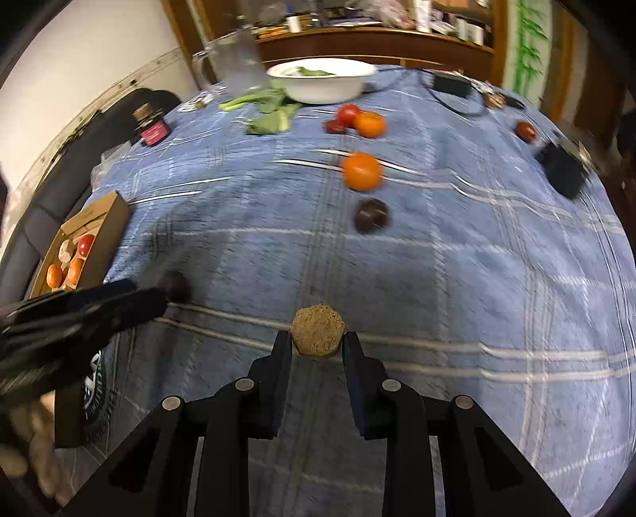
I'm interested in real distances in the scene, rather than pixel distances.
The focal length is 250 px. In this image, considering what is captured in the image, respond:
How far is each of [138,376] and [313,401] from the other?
13.8 cm

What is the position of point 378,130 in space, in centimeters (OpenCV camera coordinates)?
(6.8, -15.1, 21.8)

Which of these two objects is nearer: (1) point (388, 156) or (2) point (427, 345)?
(2) point (427, 345)

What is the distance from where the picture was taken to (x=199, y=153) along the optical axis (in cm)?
26.8

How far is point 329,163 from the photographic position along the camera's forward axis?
0.198 metres

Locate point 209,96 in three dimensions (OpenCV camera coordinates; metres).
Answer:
(-0.245, -0.418, 0.421)

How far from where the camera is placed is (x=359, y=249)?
16.4cm

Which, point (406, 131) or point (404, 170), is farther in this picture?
point (406, 131)

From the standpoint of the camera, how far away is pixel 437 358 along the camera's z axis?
120 mm

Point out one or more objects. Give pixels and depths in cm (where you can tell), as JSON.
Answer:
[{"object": "black box", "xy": [562, 170]}, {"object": "clear jug", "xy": [234, 63]}, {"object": "small dark jar", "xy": [153, 126], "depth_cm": 32.7}, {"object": "tan chunk", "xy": [318, 333], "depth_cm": 11.5}, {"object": "white bowl", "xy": [322, 82], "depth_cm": 23.3}, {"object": "tablecloth", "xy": [458, 279], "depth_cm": 13.9}]

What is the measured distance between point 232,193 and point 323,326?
148 mm

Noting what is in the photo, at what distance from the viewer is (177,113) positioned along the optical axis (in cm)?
41.9

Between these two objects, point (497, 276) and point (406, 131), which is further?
point (406, 131)

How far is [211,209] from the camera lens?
0.660 feet

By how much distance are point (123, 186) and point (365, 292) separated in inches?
15.02

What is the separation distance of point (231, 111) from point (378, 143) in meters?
0.289

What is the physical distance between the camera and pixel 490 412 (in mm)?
96

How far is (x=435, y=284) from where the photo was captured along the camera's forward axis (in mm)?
141
